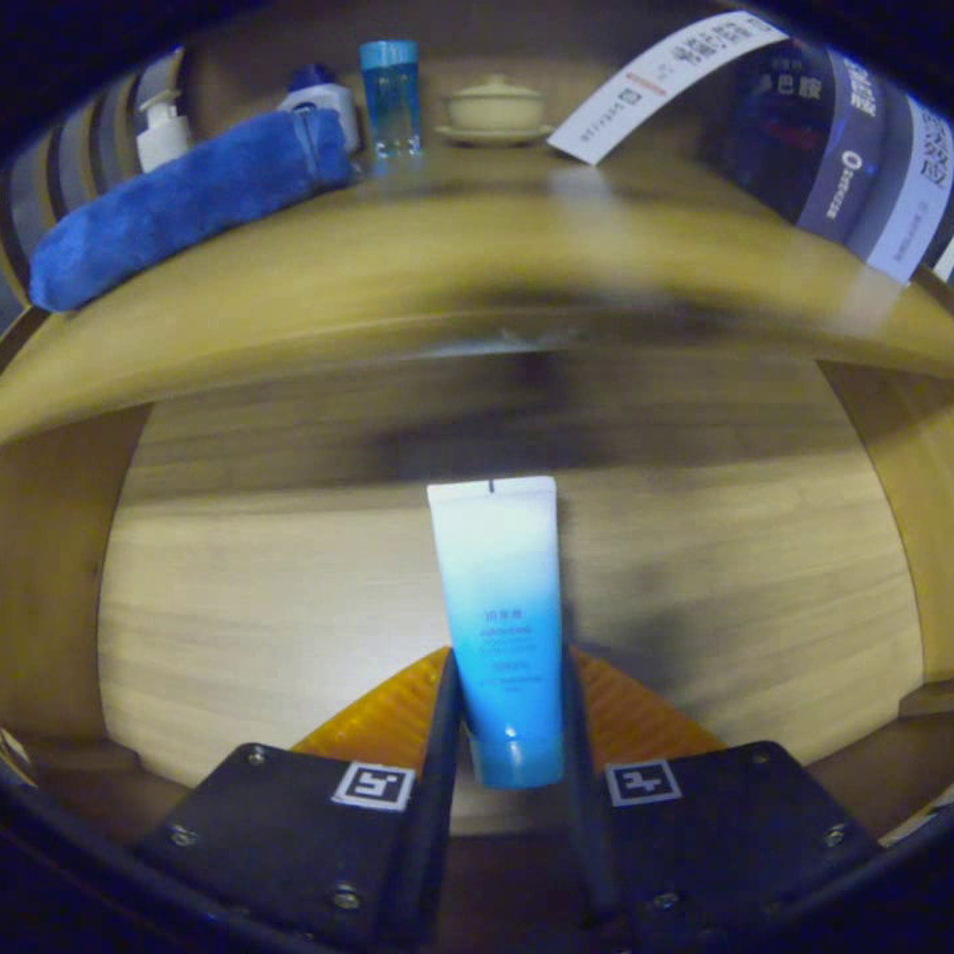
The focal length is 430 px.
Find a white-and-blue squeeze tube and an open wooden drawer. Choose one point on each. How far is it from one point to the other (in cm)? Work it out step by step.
White-and-blue squeeze tube: at (502, 622), depth ≈ 12.5 cm
Open wooden drawer: at (253, 622), depth ≈ 17.4 cm
Offset across the image ≈ 12.6 cm
Depth offset = 17.4 − 12.5 = 4.9 cm
Distance = √(offset across the image² + depth offset²) = √(12.6² + 4.9²) = 13.5 cm
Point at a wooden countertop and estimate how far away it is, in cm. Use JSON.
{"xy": [505, 264], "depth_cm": 11.1}
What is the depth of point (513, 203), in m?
0.139
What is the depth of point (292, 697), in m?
0.158
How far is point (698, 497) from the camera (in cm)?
21.4
